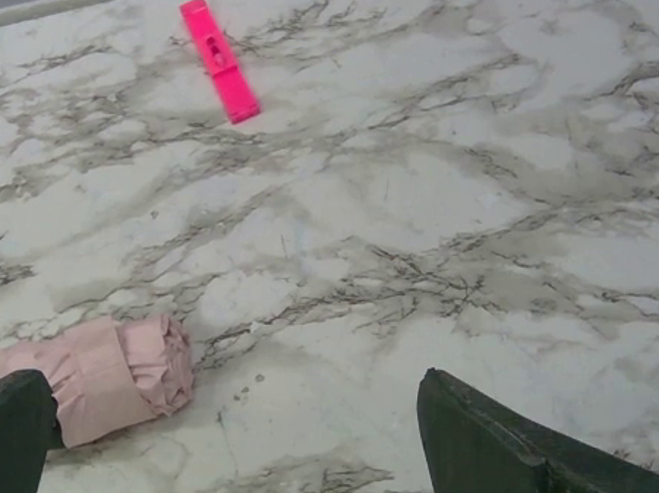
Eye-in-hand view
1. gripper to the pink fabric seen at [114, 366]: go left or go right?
Left.
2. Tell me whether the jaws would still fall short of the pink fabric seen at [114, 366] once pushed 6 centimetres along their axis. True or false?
True.
